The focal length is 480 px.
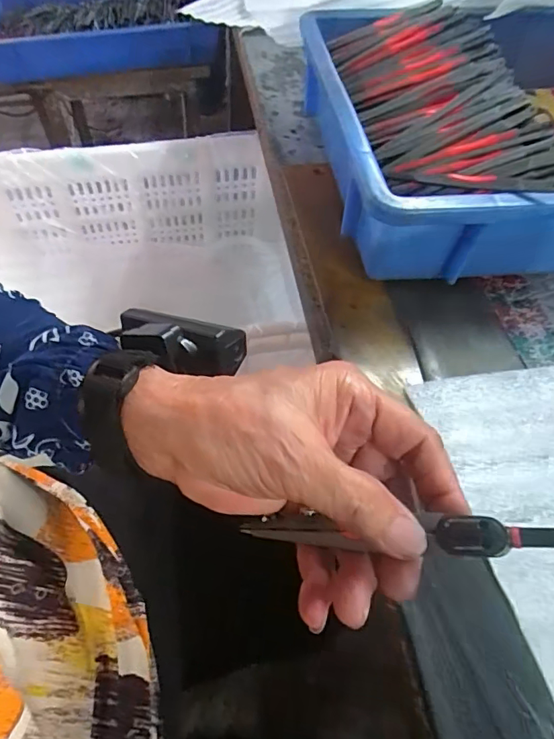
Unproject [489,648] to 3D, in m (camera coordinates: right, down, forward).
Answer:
(0.092, 0.121, 0.225)

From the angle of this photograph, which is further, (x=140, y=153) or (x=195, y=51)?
(x=195, y=51)

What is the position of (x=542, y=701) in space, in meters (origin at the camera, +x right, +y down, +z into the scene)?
(0.108, 0.136, 0.214)

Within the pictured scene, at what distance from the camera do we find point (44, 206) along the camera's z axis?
25.59 inches

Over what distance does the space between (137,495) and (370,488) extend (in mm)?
286

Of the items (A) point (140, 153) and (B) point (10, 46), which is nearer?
(A) point (140, 153)

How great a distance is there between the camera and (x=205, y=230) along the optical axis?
0.759 metres

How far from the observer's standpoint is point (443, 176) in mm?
294

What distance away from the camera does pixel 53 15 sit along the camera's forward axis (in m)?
0.886

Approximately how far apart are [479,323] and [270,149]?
252mm

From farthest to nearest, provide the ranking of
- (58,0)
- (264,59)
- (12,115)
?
(12,115)
(58,0)
(264,59)

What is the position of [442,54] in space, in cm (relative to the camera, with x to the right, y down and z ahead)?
(12.1, -23.2, 34.5)

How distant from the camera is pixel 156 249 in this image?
76.7cm

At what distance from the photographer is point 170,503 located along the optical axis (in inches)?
16.40

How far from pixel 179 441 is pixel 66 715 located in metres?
0.160

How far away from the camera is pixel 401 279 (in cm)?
33.8

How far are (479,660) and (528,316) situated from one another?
21.7 cm

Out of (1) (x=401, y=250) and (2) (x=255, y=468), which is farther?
(1) (x=401, y=250)

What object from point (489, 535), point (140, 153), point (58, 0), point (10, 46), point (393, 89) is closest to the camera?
point (489, 535)

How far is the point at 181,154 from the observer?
0.634 m

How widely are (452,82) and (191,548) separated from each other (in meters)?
0.416

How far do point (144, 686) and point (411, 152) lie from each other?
37.4 cm

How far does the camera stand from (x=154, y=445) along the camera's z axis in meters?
0.199
